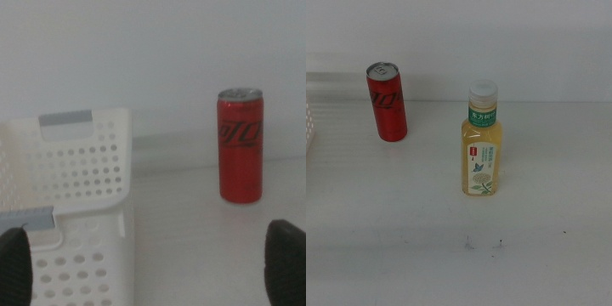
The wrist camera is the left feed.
<question>Determine whether the can near (240, 144) is within 71 cm of the end-effector fingertips. Answer yes or no.</question>
<answer>Yes</answer>
<question>How far should the end effector advance along its axis to be level with the dustbin near (77, 171)?</question>
<answer>39.7 cm</answer>
<question>From the wrist camera, does the dustbin near (77, 171) show up left or right of the gripper?</question>
<answer>Left</answer>
